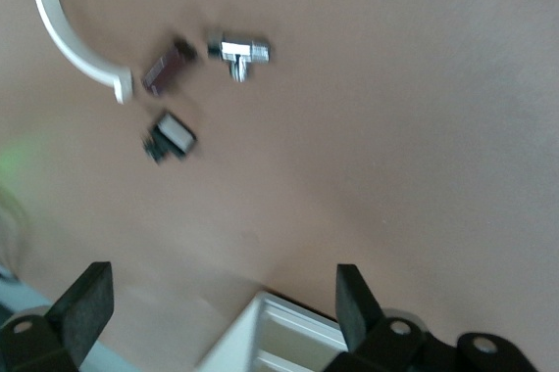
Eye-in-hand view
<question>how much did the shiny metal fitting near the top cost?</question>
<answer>can't tell from the photo</answer>
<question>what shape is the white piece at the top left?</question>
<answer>a curved arc</answer>
<question>The brown block at (168, 69) sideways from the fingers: how far (mm)? Answer in a sentence.</question>
<answer>The side offset from the fingertips to the brown block at (168, 69) works out to 69 mm left.</answer>
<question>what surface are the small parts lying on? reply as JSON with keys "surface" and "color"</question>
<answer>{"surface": "smooth, plain flat surface", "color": "beige-brown"}</answer>
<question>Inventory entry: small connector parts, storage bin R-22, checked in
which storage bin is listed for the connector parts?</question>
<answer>R-22</answer>
